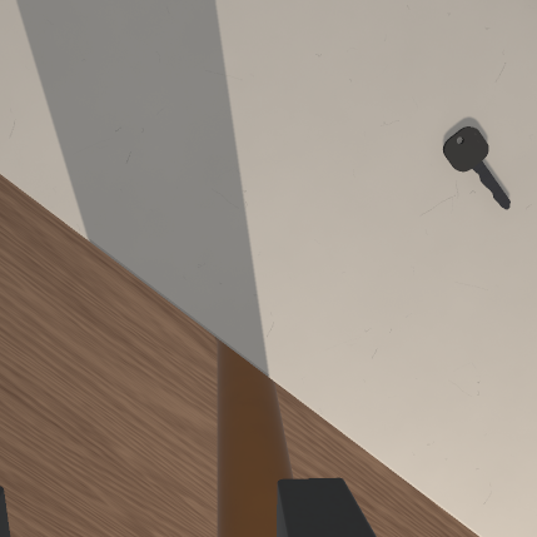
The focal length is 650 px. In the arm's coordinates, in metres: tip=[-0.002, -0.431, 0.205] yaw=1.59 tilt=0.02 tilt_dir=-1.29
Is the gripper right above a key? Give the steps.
Key: at (473, 159)
Going straight down, the gripper lands at: (197, 201)
Error right in the image: about 0.150 m
Error up in the image: about 0.020 m
Image right, in the arm's axes = (cos(yaw), sin(yaw)) = (cos(1.59), sin(1.59)) = (-0.019, 1.000)
Image up, in the arm's axes = (-sin(yaw), cos(yaw)) = (-1.000, -0.019)
Move = error right * image right + error up * image up = 0.150 * (-0.019, 1.000) + 0.020 * (-1.000, -0.019) = (-0.023, 0.150) m
New position = tip + move = (-0.002, -0.431) + (-0.023, 0.150) = (-0.025, -0.281) m
Distance to move = sqrt((-0.023)^2 + 0.150^2) = 0.152 m
Lined up (within 0.02 m)? 0.152 >= 0.02, so no
